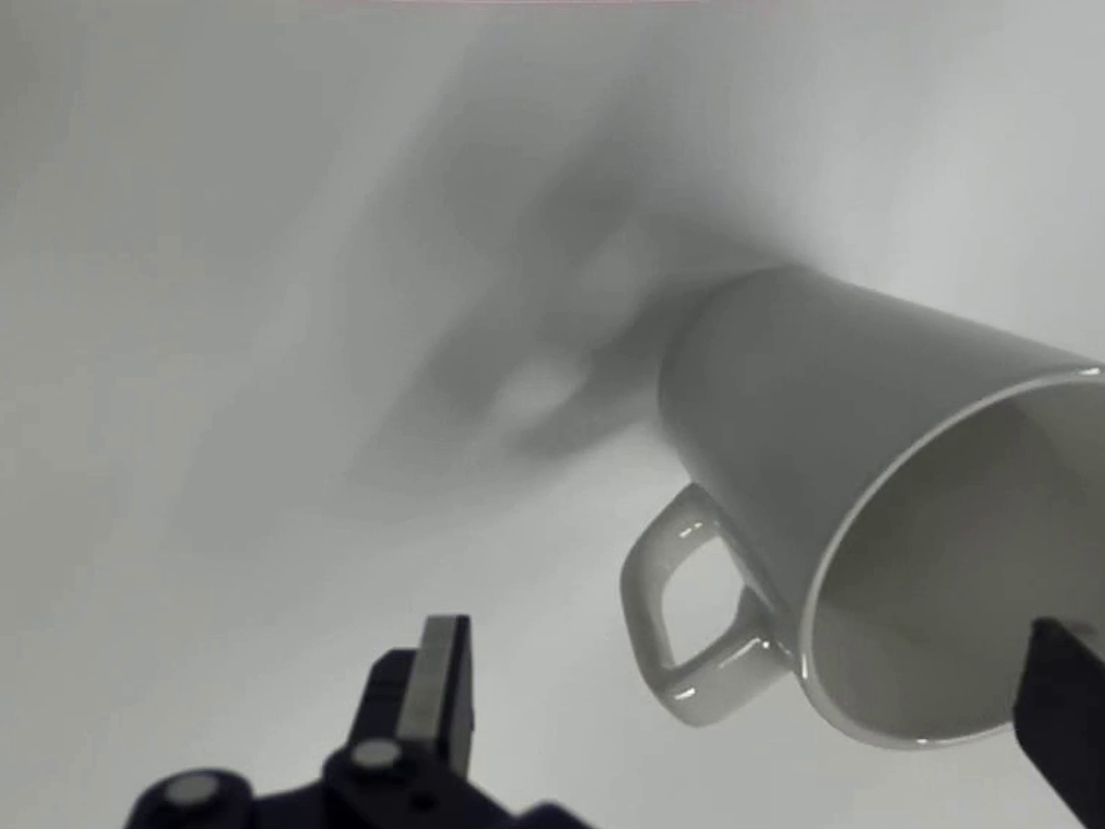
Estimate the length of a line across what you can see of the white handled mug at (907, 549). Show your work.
Physical span ~ 8.9 cm
Edges: (870, 742), (952, 317)
Apparent span = sqrt((952 - 870)**2 + (742 - 317)**2) = 433 px
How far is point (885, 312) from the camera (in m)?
0.222
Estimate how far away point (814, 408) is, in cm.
20.4
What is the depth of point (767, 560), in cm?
20.8
